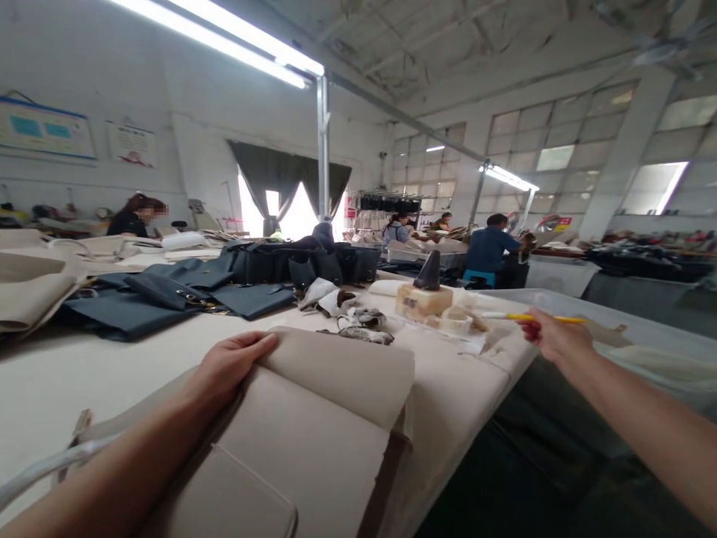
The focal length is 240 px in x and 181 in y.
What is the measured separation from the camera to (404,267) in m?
1.47

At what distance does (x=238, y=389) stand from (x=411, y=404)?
0.791ft

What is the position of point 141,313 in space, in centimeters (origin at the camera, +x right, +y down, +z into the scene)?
(-49.7, 13.4, 53.6)

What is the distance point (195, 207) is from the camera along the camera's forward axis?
4.41 m

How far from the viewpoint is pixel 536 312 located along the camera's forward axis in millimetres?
376

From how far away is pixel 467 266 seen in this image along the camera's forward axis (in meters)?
3.09

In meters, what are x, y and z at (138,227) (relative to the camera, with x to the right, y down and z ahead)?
(-1.968, -0.502, 2.109)

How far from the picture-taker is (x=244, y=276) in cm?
89.6

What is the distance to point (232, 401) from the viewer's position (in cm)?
23.6

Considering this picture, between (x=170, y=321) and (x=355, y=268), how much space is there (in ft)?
2.11

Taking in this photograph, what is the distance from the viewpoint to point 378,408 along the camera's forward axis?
0.757 feet

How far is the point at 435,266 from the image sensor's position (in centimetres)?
62.0

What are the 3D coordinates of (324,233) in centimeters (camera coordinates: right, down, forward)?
(-13.4, -18.8, 94.2)

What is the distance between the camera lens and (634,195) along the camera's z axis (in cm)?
790.2
